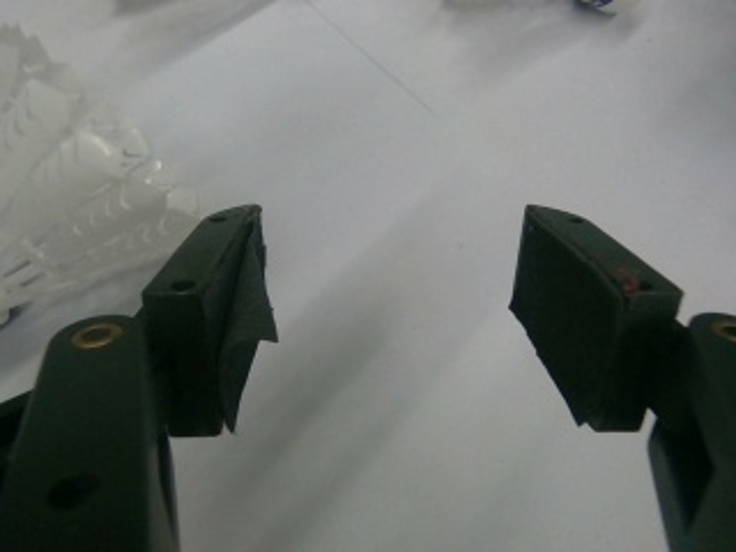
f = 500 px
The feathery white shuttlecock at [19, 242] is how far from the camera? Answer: 4.2 in
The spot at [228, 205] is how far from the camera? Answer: 6.2 in
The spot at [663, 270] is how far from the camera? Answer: 7.0 in
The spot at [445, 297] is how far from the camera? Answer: 6.3 in
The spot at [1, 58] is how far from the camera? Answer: 3.8 in
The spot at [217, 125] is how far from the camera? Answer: 6.4 in
